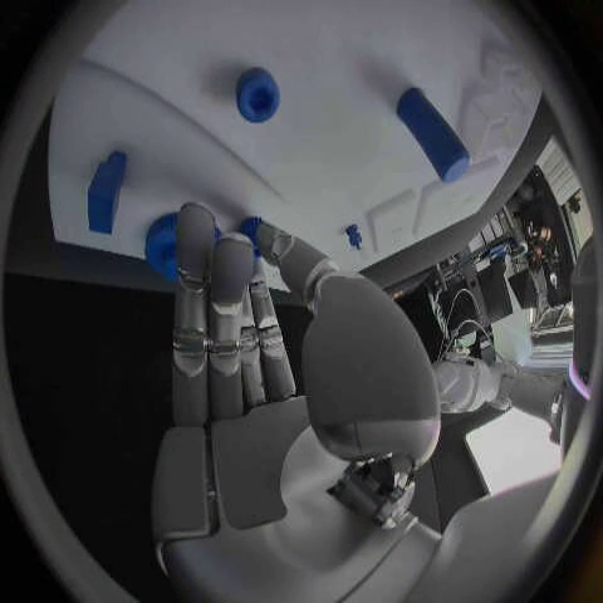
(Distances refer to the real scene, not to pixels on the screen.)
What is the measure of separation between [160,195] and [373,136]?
0.426 feet

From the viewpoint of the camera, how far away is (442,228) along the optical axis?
235 millimetres

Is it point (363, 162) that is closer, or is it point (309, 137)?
point (309, 137)

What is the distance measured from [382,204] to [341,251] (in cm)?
8.5

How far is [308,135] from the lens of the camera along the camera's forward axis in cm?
7.4

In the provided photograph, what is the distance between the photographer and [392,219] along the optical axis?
17.4 centimetres

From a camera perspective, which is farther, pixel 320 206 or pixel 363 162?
pixel 320 206

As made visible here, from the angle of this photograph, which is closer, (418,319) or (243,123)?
(243,123)

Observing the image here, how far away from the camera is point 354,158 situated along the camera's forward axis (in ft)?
0.303

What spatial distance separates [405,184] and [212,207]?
16.0 cm

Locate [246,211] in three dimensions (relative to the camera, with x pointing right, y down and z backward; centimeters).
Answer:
(-3.7, -5.3, -11.7)

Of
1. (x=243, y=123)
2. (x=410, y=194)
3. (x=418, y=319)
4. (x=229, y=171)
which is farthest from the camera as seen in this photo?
(x=418, y=319)

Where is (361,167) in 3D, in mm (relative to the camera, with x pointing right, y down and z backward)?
(45, -75, -101)

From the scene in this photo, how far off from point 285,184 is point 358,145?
52 millimetres

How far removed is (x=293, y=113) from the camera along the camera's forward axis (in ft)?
0.199

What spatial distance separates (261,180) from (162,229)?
0.070 metres

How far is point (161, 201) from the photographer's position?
0.078m

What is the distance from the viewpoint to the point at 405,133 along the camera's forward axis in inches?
2.81

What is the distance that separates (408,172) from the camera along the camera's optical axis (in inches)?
4.19

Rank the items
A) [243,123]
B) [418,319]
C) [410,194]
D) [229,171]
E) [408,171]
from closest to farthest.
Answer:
[243,123], [229,171], [408,171], [410,194], [418,319]

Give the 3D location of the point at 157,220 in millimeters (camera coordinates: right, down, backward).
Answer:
(-94, -43, -86)

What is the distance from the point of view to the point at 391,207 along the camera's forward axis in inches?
6.02

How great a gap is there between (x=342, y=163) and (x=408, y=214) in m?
0.129
